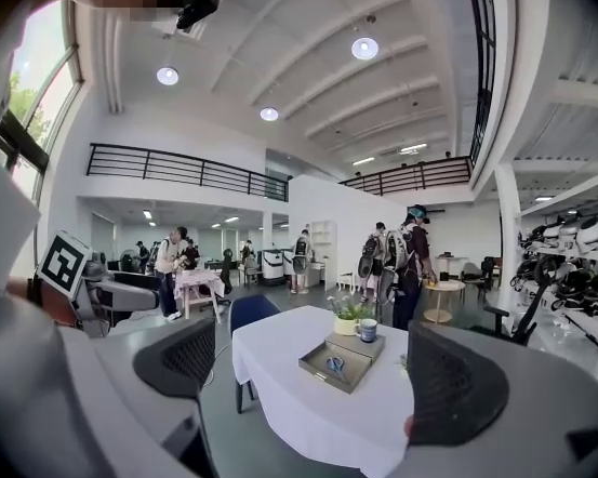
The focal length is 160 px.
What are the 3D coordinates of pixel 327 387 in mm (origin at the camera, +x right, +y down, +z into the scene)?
(89, 501, 429)

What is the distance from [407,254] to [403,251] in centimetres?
5.3

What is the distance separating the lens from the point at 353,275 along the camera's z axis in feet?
12.143

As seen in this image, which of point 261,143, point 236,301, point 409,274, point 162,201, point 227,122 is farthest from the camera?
point 261,143

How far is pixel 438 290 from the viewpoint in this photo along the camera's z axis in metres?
1.419

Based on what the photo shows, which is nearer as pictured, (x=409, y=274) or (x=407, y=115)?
(x=409, y=274)

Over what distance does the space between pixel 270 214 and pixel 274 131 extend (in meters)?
3.333

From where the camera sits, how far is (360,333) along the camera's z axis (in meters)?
0.642

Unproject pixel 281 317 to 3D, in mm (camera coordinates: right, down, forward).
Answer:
(-120, 526, 1032)

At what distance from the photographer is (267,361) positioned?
1.898 ft

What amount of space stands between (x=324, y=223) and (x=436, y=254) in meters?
3.966

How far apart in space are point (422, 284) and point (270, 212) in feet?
15.666

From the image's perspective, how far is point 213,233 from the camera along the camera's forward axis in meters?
8.089

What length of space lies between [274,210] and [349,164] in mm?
5844

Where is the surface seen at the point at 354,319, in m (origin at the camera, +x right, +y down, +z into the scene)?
(0.262, 0.387, 0.709)

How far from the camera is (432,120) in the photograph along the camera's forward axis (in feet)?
14.587

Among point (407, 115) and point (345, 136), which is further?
point (345, 136)

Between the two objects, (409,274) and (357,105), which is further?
(357,105)

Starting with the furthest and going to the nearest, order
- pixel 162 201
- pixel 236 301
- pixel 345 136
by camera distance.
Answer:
pixel 345 136
pixel 162 201
pixel 236 301

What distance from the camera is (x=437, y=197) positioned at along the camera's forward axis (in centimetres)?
370.9

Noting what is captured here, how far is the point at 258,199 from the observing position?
5.136 metres

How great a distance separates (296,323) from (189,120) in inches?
230.04

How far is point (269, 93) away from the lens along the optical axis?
4.429 m
